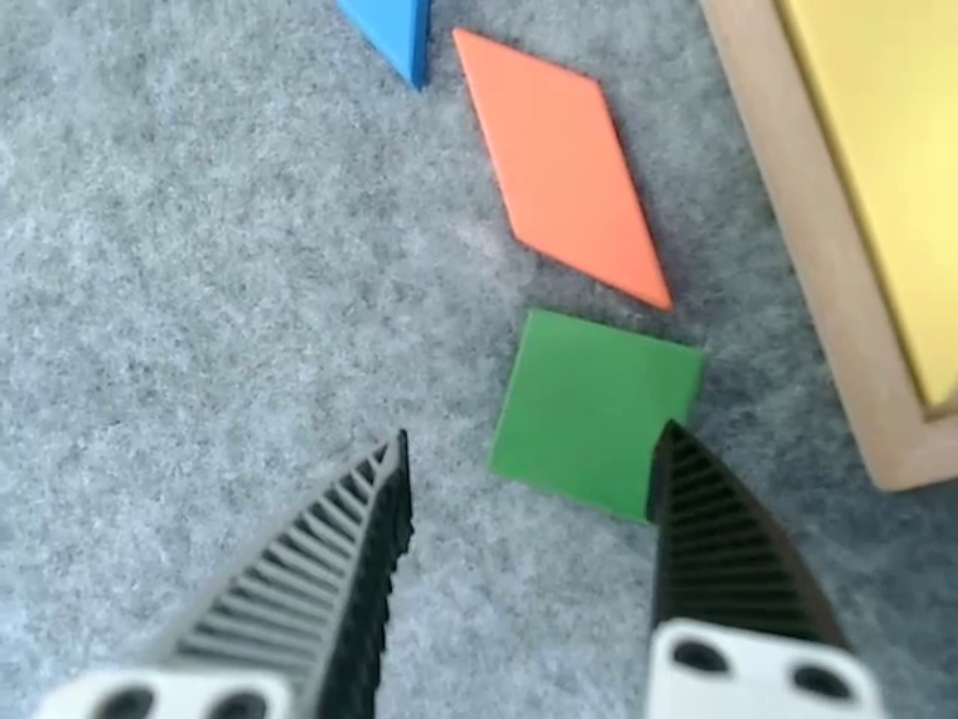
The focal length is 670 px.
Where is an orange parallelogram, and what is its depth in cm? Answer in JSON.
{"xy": [562, 167], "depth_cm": 13.7}
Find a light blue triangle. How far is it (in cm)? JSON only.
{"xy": [391, 30], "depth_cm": 14.9}
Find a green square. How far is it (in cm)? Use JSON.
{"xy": [598, 409], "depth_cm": 13.4}
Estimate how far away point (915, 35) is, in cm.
12.1
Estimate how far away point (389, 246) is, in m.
0.157
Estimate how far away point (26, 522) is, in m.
0.185
